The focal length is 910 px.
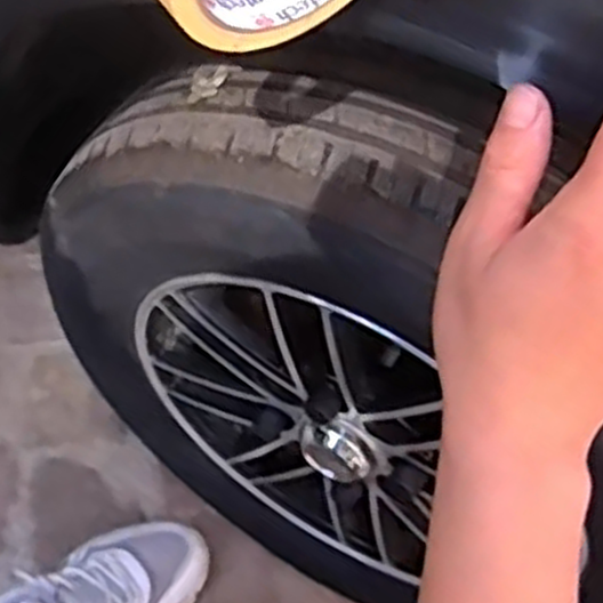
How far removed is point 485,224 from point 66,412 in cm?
77.5

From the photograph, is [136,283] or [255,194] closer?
[255,194]

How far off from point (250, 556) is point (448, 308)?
2.201ft

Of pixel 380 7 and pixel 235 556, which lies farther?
pixel 235 556

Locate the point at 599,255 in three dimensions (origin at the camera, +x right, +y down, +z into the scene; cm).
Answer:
(9.5, -1.6, 30.6)

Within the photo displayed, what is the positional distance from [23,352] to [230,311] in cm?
46.7

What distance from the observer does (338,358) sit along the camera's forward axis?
0.61 meters

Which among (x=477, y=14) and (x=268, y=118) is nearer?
(x=477, y=14)

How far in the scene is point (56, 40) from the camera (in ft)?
2.05

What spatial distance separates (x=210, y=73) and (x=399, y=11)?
0.793ft

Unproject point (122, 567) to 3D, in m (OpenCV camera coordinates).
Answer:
(-0.165, 0.242, 0.851)

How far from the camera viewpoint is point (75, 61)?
0.68 meters

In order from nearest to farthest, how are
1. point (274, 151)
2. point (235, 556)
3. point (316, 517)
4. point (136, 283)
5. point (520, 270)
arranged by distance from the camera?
point (520, 270) < point (274, 151) < point (136, 283) < point (316, 517) < point (235, 556)

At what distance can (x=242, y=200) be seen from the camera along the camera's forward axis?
20.19 inches

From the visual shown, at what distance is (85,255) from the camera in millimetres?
633

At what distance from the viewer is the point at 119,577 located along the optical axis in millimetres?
842

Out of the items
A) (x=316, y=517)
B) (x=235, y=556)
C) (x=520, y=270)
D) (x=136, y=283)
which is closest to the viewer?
(x=520, y=270)

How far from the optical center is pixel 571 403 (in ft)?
1.08

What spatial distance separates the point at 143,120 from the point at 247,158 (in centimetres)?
10.0

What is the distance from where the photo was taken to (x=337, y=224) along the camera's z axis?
49.2 centimetres

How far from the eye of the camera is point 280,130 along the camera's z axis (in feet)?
1.63

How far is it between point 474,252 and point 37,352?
2.639 feet

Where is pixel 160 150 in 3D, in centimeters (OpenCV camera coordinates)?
(-8.5, -9.1, 54.0)
